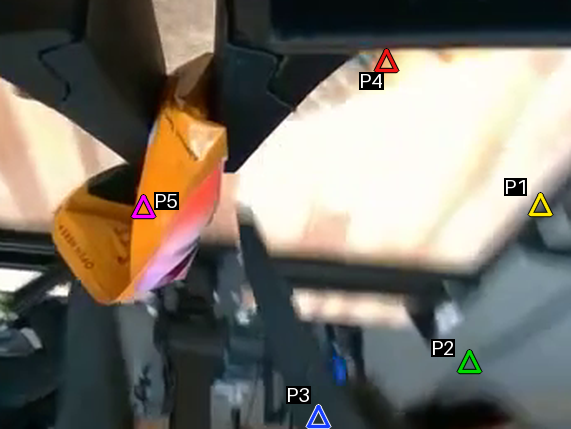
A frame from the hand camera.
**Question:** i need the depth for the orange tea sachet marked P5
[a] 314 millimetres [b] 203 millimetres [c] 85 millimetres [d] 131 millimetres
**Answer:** [c] 85 millimetres

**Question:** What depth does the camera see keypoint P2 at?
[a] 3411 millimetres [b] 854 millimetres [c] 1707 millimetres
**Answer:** [a] 3411 millimetres

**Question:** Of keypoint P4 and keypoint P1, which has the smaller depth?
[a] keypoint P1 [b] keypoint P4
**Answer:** [b] keypoint P4

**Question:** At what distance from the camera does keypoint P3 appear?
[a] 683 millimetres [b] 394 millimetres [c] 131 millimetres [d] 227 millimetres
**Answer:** [c] 131 millimetres

